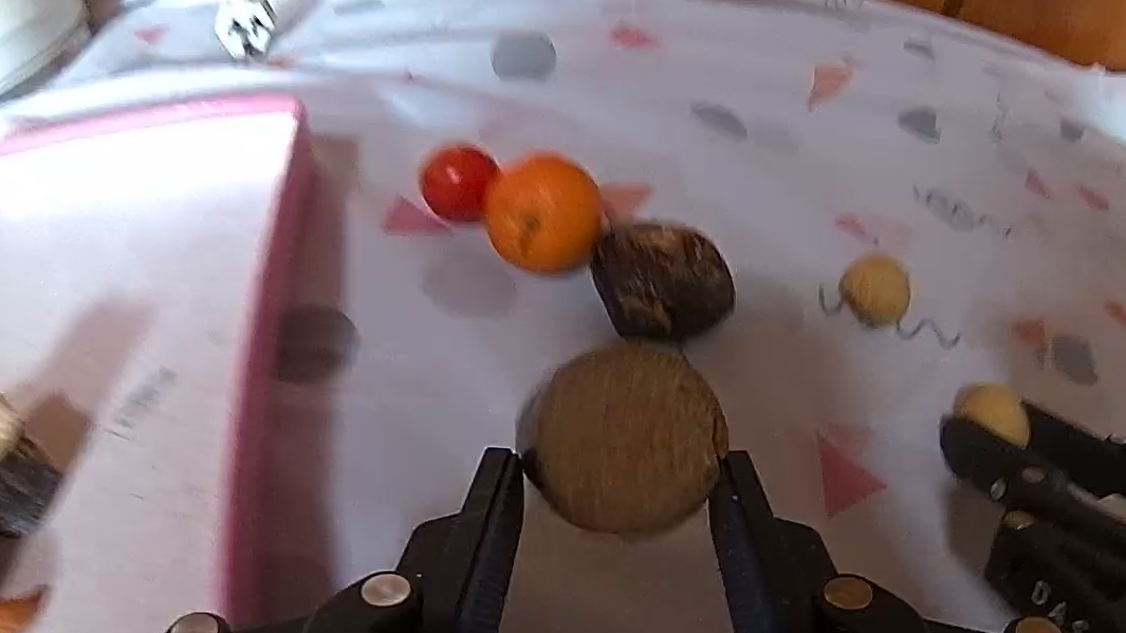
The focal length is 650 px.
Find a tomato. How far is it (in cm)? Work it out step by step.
Location: (457, 175)
Edge pixels: (442, 218), (468, 144)
Size in the image = sqrt((468 - 442)^2 + (218 - 144)^2) = 78 px
Real size: about 2.7 cm
Depth = focal length * real size / size in the image = 650 * 2.7 / 78 = 22.5 cm
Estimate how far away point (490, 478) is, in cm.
10.6
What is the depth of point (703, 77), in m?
0.322
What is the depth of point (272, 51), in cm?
30.3
